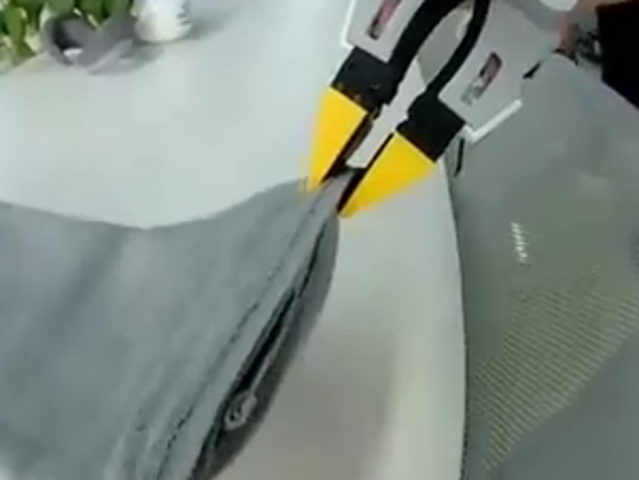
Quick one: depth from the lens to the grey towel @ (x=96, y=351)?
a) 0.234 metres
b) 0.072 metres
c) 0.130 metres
a)
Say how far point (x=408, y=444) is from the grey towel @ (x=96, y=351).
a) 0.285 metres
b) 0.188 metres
b)
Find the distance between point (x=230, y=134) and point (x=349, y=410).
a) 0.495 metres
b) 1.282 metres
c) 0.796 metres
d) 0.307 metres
d)
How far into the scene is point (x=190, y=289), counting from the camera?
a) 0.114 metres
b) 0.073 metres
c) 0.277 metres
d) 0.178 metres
c)
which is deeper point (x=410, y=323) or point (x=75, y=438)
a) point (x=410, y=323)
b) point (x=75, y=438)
a)
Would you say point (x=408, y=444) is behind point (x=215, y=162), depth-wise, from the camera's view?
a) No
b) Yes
a)
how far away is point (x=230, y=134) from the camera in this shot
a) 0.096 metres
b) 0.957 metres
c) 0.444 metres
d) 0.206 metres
c)
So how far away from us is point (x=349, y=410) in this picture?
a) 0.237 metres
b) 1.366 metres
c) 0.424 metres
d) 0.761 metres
a)
